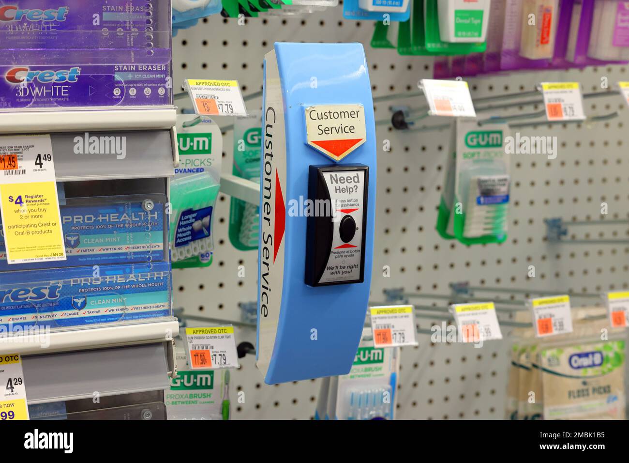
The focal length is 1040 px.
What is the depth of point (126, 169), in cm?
88.2
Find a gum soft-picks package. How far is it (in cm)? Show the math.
Location: (192, 163)
Opposite edges: (192, 266), (195, 117)
Apparent size = √((195 − 192)² + (266 − 117)²) = 149 px
Actual size ≈ 15.0 cm
Depth = focal length × actual size ÷ apparent size = 1040 × 15.0 ÷ 149 = 104.7 cm
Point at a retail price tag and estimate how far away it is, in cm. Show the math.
Location: (216, 98)
Opposite edges: (184, 85), (246, 106)
Apparent size = √((246 − 184)² + (106 − 85)²) = 65 px
Actual size ≈ 6.1 cm
Depth = focal length × actual size ÷ apparent size = 1040 × 6.1 ÷ 65 = 97.6 cm
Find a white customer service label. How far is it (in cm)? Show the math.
Location: (335, 128)
Opposite edges: (306, 128), (366, 130)
Apparent size = √((366 − 306)² + (130 − 128)²) = 60 px
Actual size ≈ 5.2 cm
Depth = focal length × actual size ÷ apparent size = 1040 × 5.2 ÷ 60 = 90.1 cm
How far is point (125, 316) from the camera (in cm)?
91.5
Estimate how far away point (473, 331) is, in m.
1.177
